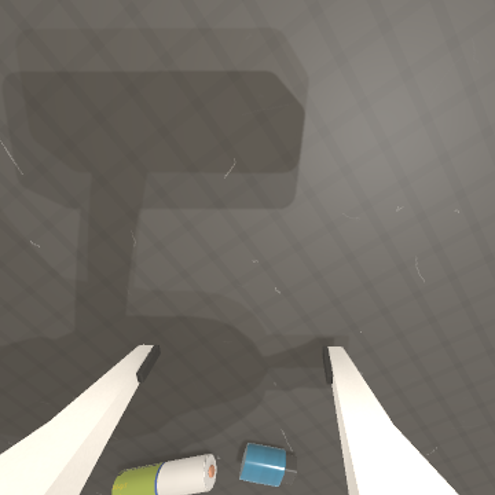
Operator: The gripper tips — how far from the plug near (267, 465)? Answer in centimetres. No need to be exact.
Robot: That's about 7 cm.
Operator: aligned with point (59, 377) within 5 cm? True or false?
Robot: False.
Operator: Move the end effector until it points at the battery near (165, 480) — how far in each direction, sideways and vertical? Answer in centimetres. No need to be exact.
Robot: 4 cm left and 8 cm down, then it's aligned.
